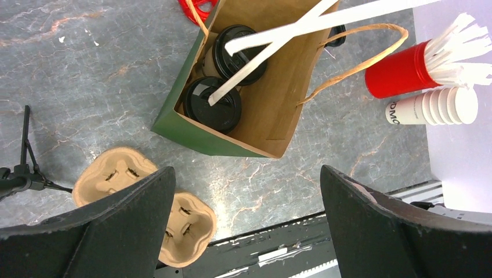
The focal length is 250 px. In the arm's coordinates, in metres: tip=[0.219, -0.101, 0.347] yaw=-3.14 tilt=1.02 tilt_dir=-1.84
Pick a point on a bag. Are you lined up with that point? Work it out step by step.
Bag: pixel (272, 98)
Where the gripper would land, going straight down: (172, 164)
Offset right in the picture ≈ 0.100 m
Offset up in the picture ≈ 0.089 m
Picture right, in the arm's axes = (cos(yaw), sin(yaw)) = (cos(-3.14), sin(-3.14)) = (-1.000, -0.002)
Picture up, in the arm's axes = (-sin(yaw), cos(yaw)) = (0.002, -1.000)
Move = offset right × picture right + offset up × picture up = 0.100 × (-1.000, -0.002) + 0.089 × (0.002, -1.000) = (-0.100, -0.089) m
Goal = tip + move = (0.219, -0.101) + (-0.100, -0.089) = (0.119, -0.190) m
Distance to move = √((-0.100)² + (-0.089)²) = 0.134 m
Lined up (within 0.02 m)? 0.134 ≥ 0.02, so no
